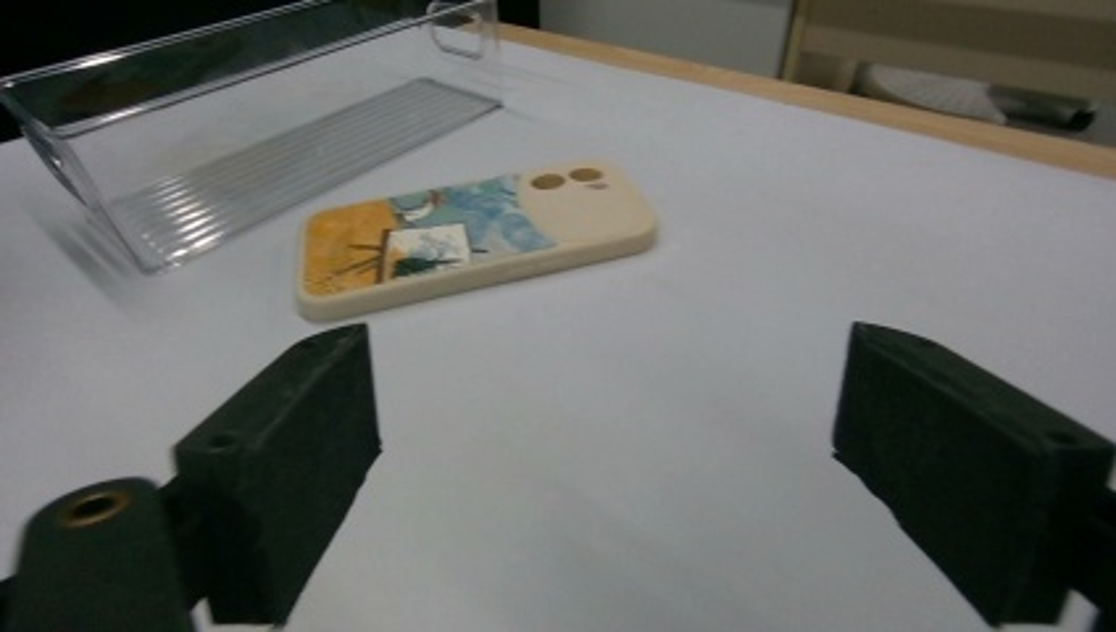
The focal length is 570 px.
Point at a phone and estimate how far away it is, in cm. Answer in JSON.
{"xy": [396, 251], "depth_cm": 26.2}
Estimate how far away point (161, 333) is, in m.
0.25
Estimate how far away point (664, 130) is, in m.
0.37
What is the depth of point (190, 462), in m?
0.06
